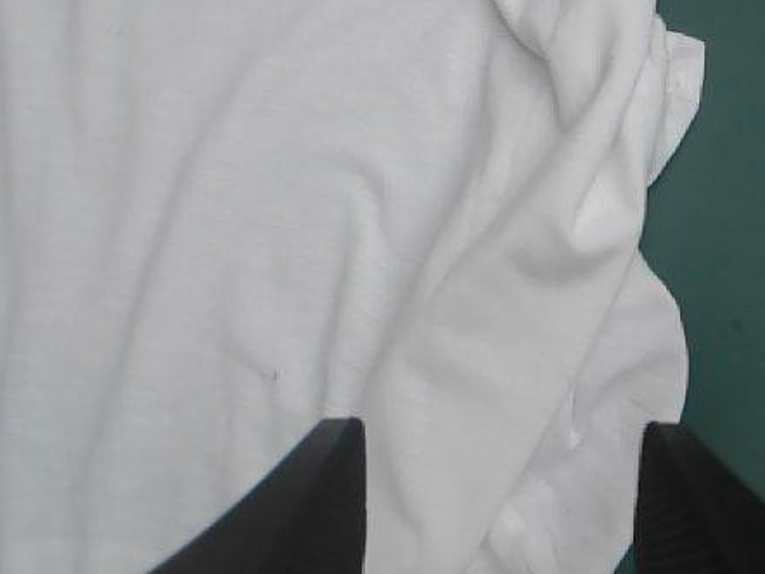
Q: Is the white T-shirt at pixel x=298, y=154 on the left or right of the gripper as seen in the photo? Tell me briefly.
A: The white T-shirt is positioned to the gripper's left.
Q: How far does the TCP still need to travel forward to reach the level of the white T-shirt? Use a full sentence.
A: Along where the gripper points, the separation between its tips and the white T-shirt is 22.4 centimeters.
